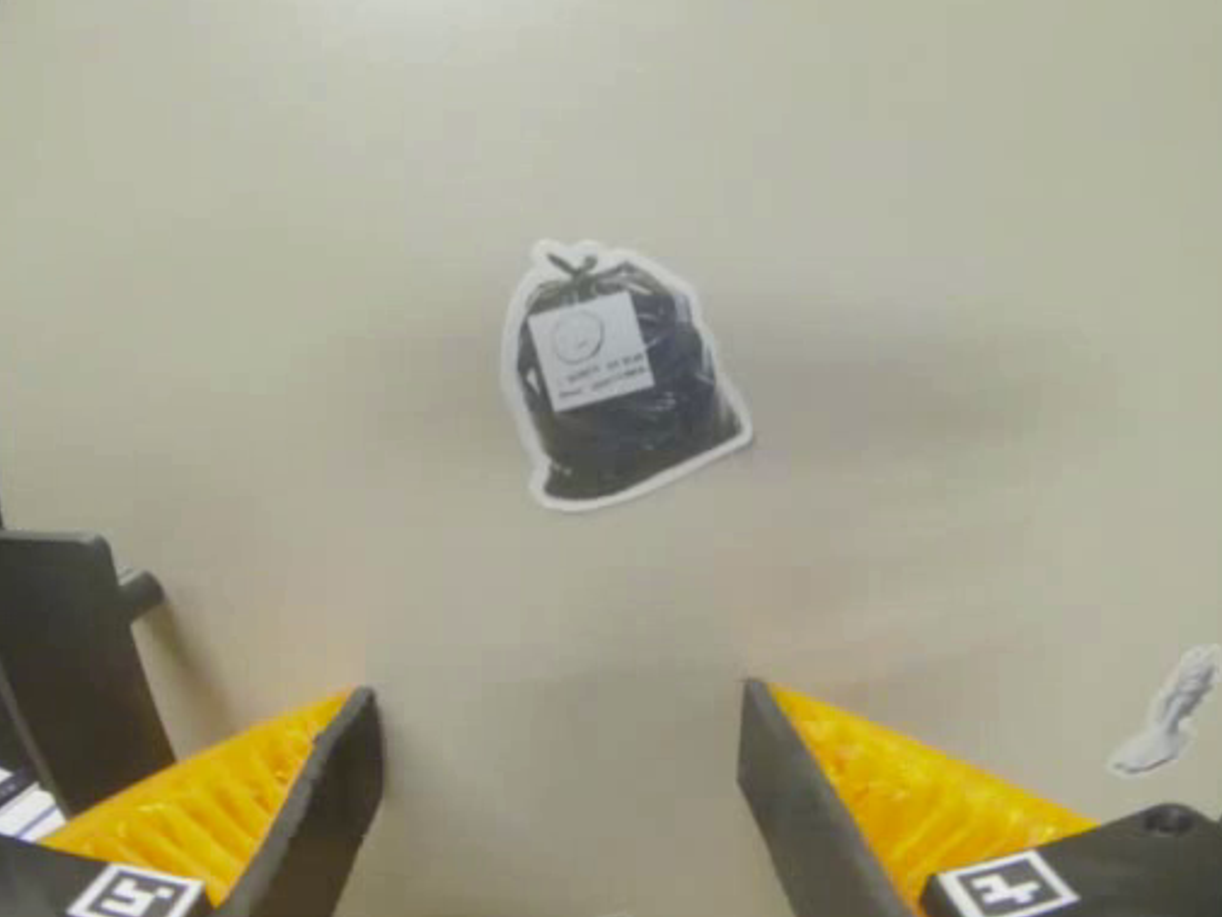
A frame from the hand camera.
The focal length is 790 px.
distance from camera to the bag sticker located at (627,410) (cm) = 14.7
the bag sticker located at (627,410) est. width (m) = 0.041
